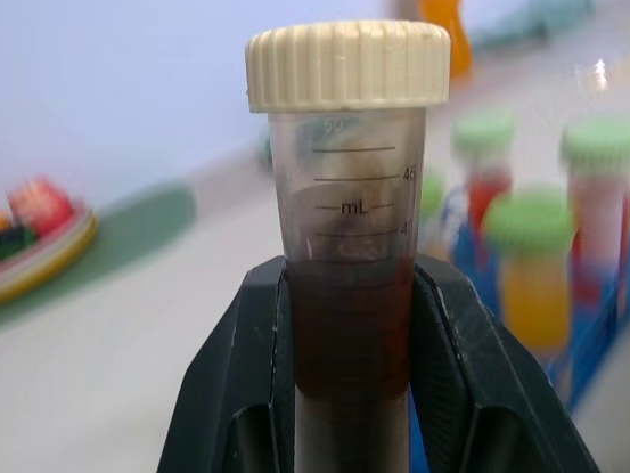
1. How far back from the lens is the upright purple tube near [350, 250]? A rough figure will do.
The camera is 8 centimeters from the upright purple tube near [350, 250].
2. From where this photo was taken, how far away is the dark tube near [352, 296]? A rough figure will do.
That's 8 centimeters.
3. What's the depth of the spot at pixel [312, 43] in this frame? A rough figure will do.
About 6 centimeters from the camera.
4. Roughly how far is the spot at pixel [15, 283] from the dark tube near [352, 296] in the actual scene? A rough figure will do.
Roughly 54 centimeters.
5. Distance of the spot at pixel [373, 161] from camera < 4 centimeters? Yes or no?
no
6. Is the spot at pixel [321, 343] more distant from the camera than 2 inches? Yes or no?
yes
